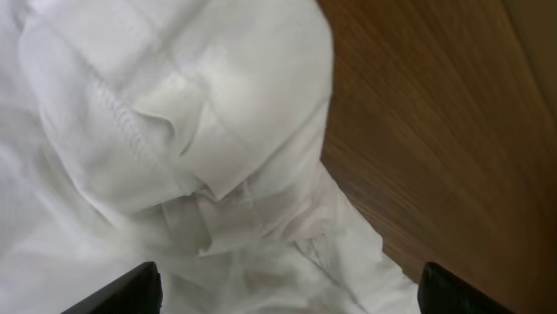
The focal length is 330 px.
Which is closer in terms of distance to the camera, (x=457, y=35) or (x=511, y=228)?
(x=457, y=35)

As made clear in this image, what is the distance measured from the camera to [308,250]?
7.35 inches

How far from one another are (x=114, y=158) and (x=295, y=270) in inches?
4.47

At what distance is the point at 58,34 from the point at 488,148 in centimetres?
33.5

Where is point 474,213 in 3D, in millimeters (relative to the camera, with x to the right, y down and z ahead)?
(184, 53, 301)

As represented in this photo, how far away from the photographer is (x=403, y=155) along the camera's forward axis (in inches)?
9.14

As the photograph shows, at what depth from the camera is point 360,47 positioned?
200mm

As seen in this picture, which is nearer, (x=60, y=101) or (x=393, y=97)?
(x=60, y=101)

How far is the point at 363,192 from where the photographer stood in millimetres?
212

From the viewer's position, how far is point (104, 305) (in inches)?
2.74

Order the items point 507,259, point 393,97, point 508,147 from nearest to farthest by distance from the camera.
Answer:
point 393,97, point 508,147, point 507,259

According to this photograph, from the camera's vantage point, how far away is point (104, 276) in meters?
0.13

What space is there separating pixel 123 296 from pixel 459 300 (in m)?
0.08

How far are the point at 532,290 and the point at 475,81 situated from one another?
12.41 inches

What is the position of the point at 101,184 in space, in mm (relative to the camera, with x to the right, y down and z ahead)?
(-65, 10, 124)

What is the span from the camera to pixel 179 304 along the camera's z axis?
0.15 metres

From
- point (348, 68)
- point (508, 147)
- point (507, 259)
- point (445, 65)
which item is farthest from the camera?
point (507, 259)

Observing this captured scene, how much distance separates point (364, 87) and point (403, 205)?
0.09 metres

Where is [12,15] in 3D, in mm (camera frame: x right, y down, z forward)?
(-85, -45, 110)

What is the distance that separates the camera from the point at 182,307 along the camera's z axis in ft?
0.50

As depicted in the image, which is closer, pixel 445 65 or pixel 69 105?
pixel 69 105

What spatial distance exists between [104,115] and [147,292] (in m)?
0.07

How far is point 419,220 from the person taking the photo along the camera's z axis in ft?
0.82
